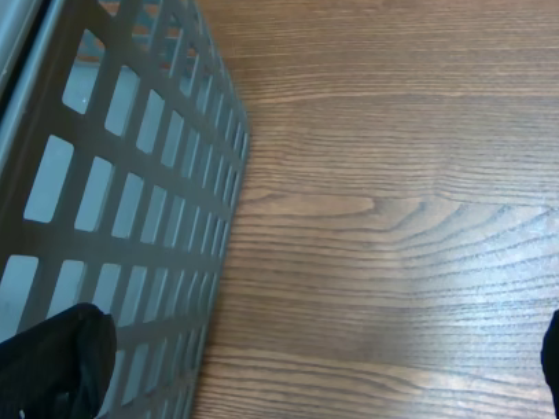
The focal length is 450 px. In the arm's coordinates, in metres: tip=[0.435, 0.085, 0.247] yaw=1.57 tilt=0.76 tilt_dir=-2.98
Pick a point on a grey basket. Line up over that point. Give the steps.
Grey basket: pixel (41, 128)
Where the gripper would land: (367, 313)
Error right in the image ~ -0.070 m
Error up in the image ~ 0.048 m
Image right, in the arm's axes = (cos(yaw), sin(yaw)) = (cos(1.57), sin(1.57)) = (0.001, 1.000)
Image up, in the arm's axes = (-sin(yaw), cos(yaw)) = (-1.000, 0.001)
Move = error right * image right + error up * image up = -0.070 * (0.001, 1.000) + 0.048 * (-1.000, 0.001) = (-0.048, -0.070) m
Goal = tip + move = (0.435, 0.085) + (-0.048, -0.070) = (0.387, 0.015) m
Length of the move = sqrt((-0.048)**2 + (-0.070)**2) = 0.085 m
Lined up already (within 0.02 m)? 0.085 >= 0.02, so no
